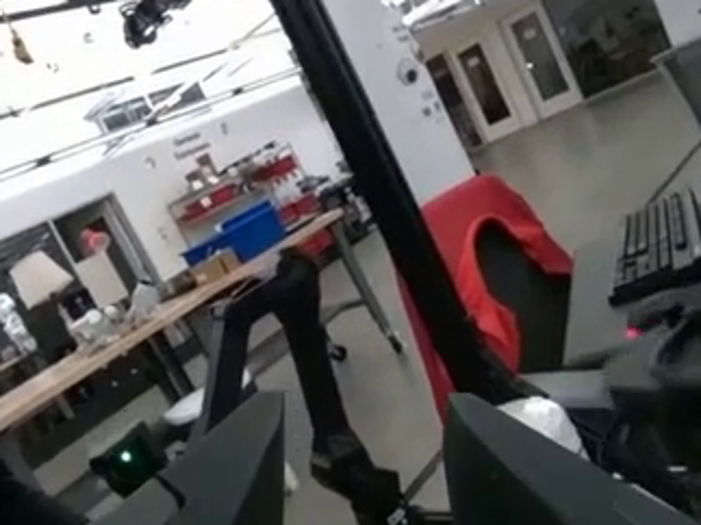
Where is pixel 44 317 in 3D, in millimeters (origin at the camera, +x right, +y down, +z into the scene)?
(-1398, 252, 3105)

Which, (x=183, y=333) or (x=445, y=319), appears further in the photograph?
(x=183, y=333)

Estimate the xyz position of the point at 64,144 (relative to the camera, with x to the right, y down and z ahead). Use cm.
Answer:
(-196.2, -80.7, 471.8)

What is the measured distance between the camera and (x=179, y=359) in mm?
3617

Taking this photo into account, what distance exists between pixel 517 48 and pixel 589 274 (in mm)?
4138

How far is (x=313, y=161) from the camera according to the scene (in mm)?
5347

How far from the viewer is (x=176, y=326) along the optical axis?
3.58 meters

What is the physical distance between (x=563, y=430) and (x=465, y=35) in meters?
4.85

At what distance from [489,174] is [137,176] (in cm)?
373.4

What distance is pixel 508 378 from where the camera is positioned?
2.247 feet

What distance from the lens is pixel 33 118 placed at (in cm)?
463.9

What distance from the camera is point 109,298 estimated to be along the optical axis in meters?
3.13

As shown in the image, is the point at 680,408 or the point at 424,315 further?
the point at 424,315

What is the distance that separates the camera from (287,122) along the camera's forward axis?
5292mm

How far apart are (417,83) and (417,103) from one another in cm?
12.5

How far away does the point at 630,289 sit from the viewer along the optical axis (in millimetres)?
1127

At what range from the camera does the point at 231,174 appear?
5.17m

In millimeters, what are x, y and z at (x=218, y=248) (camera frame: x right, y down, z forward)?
(-709, -72, 3716)

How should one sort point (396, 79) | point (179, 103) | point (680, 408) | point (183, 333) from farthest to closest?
point (179, 103) → point (396, 79) → point (183, 333) → point (680, 408)

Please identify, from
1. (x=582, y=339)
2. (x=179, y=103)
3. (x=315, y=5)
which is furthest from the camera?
(x=179, y=103)

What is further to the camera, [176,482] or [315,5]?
[315,5]

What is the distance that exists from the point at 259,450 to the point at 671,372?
323mm

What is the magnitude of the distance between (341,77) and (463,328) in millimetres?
260
